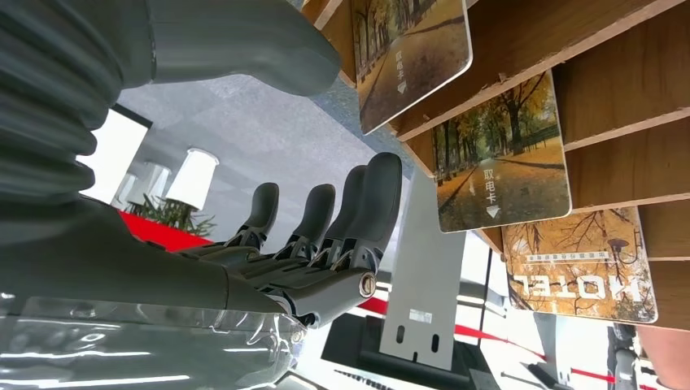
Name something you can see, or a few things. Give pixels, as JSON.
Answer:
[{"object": "HOTEL card", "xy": [583, 268]}, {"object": "tree card", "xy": [500, 158]}]

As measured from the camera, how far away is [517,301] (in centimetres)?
14.3
